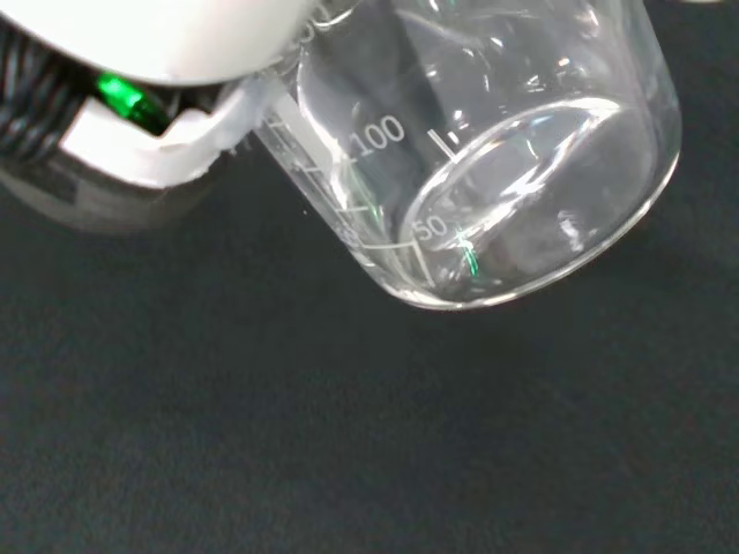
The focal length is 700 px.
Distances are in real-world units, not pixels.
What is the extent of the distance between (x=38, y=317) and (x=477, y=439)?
145 mm

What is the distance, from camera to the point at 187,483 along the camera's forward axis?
0.22 m

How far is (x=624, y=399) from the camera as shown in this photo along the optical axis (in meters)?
0.22

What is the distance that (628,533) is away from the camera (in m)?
0.22

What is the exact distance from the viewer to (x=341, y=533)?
0.710ft

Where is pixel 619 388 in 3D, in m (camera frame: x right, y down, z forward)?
(0.078, 0.035, 0.225)

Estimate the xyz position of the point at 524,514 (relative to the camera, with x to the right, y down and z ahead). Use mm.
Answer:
(47, 73, 218)

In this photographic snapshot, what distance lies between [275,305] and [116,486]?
0.241 ft

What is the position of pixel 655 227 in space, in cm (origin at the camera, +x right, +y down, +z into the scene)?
(9.3, -1.7, 23.4)

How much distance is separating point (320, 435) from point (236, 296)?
2.07 inches

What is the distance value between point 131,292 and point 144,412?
3.9cm

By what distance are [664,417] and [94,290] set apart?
0.19m

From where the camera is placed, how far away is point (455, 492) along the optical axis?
0.718 feet

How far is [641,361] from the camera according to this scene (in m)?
0.23

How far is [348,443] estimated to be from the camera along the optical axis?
0.22 metres

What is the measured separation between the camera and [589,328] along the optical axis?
0.748 feet

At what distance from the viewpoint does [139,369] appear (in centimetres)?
22.5

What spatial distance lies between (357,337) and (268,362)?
3.0 cm
